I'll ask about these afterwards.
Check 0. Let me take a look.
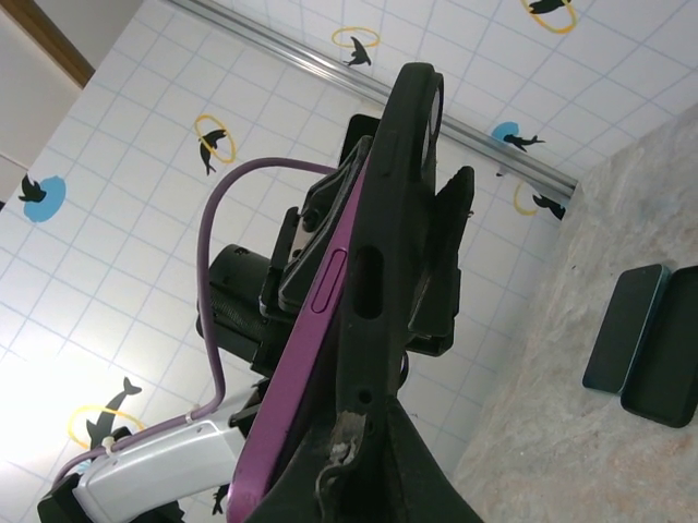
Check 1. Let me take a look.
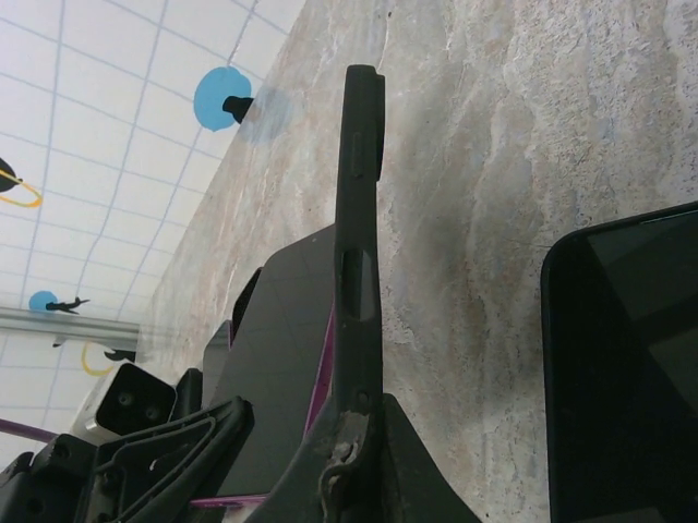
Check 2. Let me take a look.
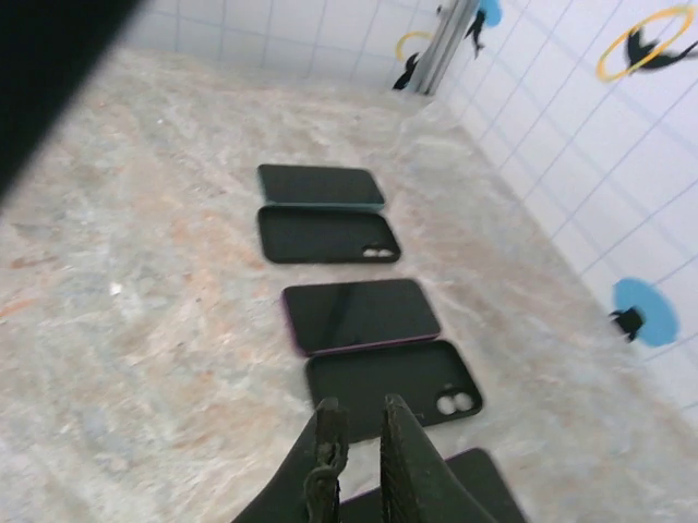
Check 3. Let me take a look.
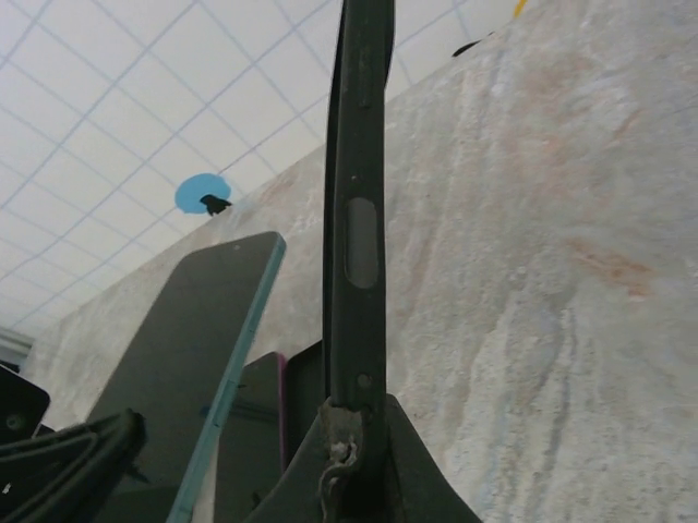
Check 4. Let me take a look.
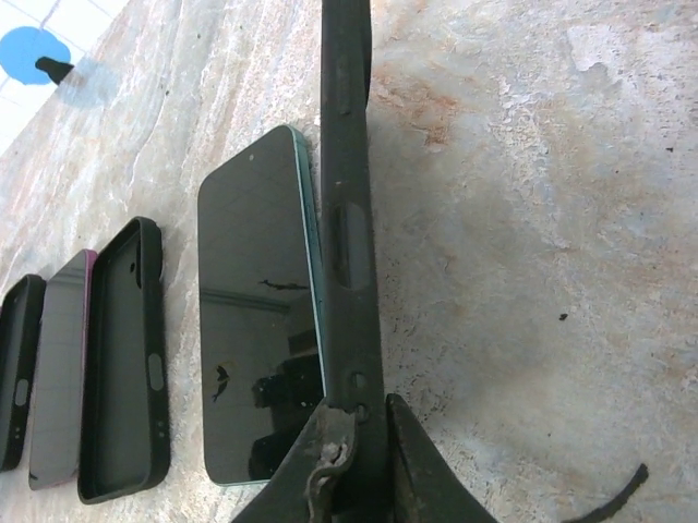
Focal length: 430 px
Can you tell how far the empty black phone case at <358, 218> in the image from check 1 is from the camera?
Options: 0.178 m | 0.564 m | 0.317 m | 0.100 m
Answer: 0.100 m
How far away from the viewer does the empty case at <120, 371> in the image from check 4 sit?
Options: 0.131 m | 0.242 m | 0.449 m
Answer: 0.242 m
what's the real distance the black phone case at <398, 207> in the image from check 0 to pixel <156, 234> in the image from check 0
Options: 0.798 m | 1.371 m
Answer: 0.798 m
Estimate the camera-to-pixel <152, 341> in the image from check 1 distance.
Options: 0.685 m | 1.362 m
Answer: 0.685 m
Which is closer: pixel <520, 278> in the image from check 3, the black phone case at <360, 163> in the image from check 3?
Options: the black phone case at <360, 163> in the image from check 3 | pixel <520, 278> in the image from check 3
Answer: the black phone case at <360, 163> in the image from check 3
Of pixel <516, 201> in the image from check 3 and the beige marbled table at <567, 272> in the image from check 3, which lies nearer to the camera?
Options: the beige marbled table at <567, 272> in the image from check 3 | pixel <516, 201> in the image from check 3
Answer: the beige marbled table at <567, 272> in the image from check 3
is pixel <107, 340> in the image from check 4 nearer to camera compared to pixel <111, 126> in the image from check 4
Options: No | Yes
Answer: Yes
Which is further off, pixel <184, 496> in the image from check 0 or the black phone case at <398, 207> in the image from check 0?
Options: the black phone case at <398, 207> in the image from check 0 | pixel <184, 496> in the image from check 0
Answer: pixel <184, 496> in the image from check 0
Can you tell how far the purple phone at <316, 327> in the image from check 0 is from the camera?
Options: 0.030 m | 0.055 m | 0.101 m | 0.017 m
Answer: 0.101 m
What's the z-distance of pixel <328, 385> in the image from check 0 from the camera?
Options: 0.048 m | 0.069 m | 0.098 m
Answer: 0.098 m
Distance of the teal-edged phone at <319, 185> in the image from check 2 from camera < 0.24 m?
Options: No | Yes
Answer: No
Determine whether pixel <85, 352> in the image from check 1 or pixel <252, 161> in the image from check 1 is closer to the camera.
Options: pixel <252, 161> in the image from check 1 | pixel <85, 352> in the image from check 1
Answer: pixel <252, 161> in the image from check 1
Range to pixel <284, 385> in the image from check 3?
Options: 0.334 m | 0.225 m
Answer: 0.334 m
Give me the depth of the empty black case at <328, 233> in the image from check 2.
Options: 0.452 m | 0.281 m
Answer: 0.452 m
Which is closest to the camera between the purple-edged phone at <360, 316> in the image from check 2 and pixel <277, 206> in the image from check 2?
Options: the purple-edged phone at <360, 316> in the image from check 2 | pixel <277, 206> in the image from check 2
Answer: the purple-edged phone at <360, 316> in the image from check 2
